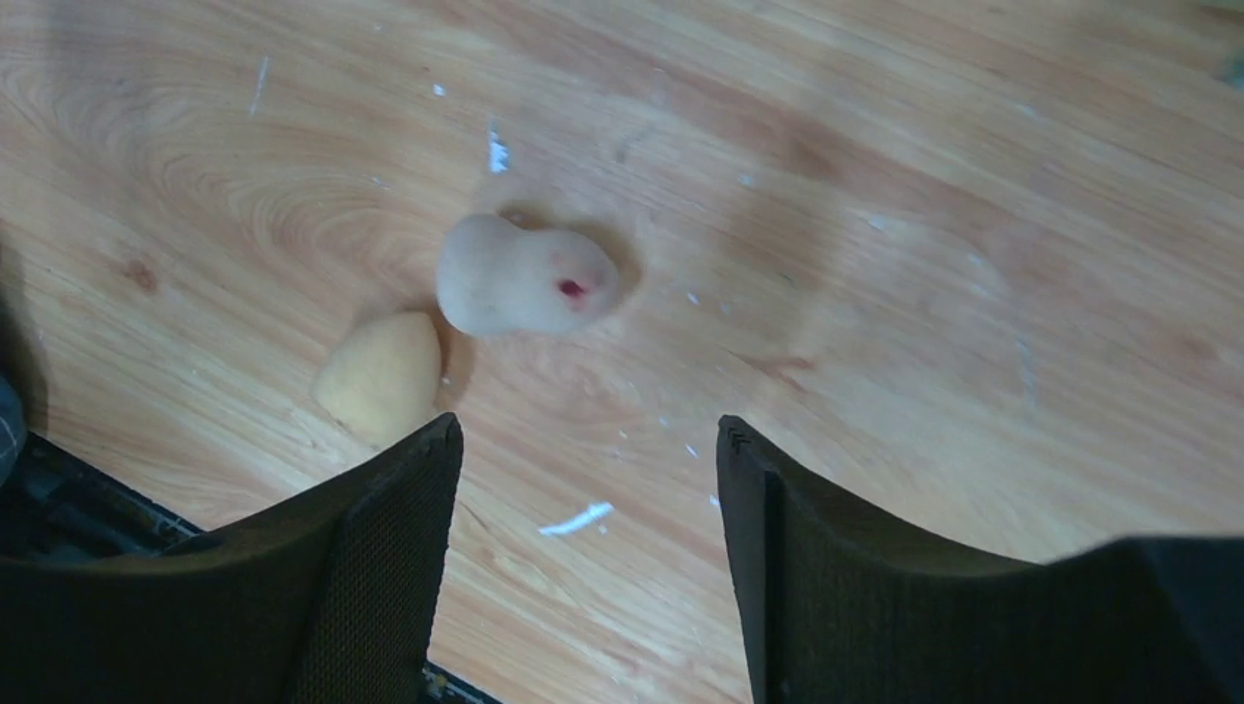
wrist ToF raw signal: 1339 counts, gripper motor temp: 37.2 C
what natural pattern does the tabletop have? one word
woodgrain
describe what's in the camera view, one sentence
Two dark gripper fingers are open over a scuffed wooden surface with a whitish peanut-shaped object bearing a dark red spot and a smaller tan lump beside it.
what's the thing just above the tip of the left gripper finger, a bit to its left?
a small tan rounded lump
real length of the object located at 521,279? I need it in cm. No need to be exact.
About 5 centimeters.
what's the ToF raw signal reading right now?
The ToF raw signal is 1339 counts.
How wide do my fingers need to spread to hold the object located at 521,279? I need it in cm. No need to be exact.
Best guess: 3 centimeters.
